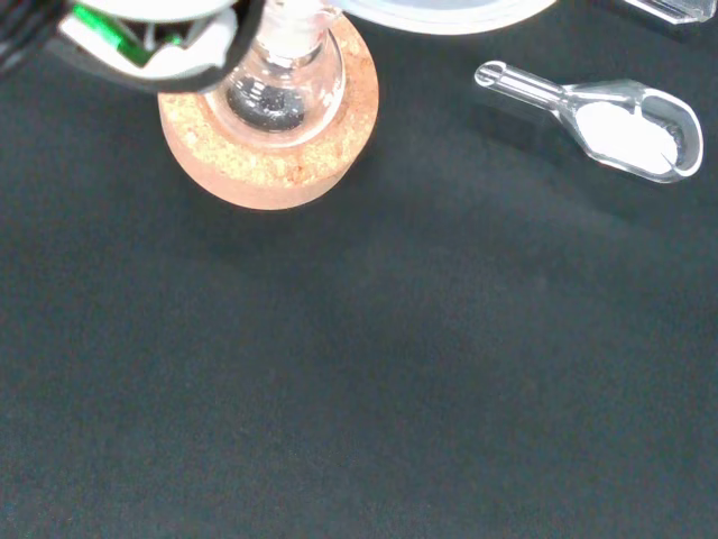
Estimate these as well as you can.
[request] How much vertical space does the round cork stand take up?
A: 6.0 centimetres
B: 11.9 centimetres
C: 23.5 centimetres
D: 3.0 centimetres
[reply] D
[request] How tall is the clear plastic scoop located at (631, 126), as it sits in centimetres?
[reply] 2.0 centimetres
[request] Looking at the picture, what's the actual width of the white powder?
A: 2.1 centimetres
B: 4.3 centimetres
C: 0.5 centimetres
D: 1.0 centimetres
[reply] A
